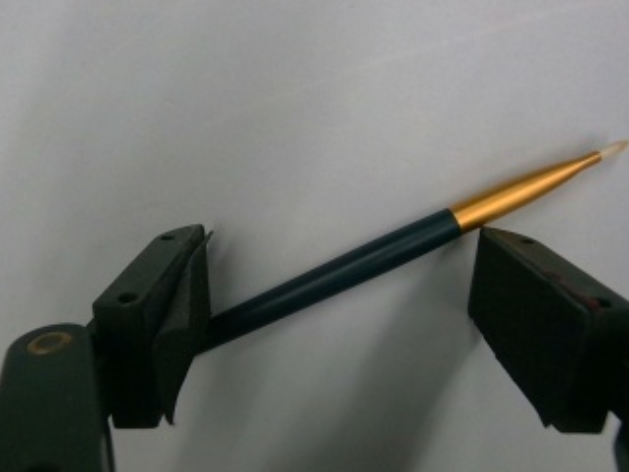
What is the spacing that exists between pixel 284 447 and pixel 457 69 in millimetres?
103

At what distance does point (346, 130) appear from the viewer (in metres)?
0.105

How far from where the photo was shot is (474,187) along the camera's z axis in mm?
107

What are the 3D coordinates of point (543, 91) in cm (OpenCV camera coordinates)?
(5.6, -3.6, 10.6)

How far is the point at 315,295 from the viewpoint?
10.4 cm

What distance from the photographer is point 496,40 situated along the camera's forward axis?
10.6 centimetres

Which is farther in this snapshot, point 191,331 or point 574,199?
point 574,199

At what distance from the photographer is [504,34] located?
10.6 centimetres

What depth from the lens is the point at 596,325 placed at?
6.2 cm

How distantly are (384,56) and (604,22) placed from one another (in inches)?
2.15

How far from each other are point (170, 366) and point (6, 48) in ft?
0.301

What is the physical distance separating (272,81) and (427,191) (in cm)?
4.7

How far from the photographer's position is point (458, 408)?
0.108m

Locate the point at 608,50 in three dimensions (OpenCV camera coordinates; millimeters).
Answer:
(72, -46, 107)

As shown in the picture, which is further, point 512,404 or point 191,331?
point 512,404

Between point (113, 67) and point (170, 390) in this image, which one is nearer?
point (170, 390)

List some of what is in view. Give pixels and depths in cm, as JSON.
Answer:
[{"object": "paintbrush", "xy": [394, 252], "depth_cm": 10.3}]

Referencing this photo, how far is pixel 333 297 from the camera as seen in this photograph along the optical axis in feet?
0.348
